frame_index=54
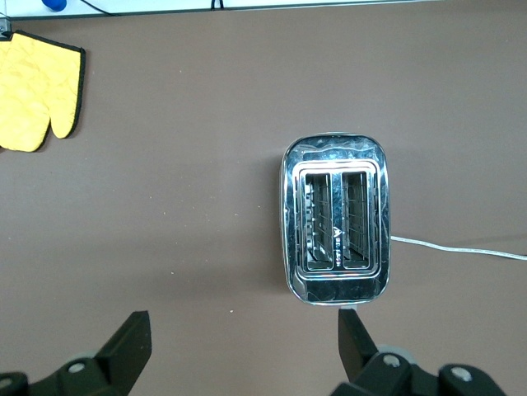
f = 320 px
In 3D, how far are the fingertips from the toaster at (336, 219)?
31.3 centimeters

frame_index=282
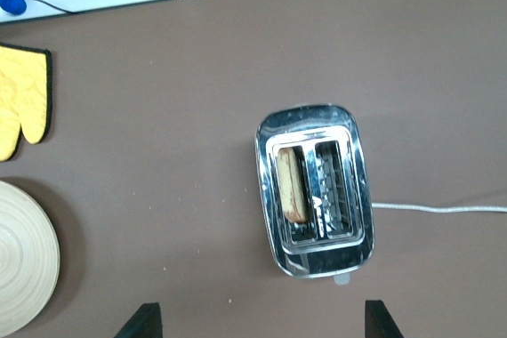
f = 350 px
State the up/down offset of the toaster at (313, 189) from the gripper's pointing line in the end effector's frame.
1.0 centimeters up

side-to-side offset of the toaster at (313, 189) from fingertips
5.2 centimeters right

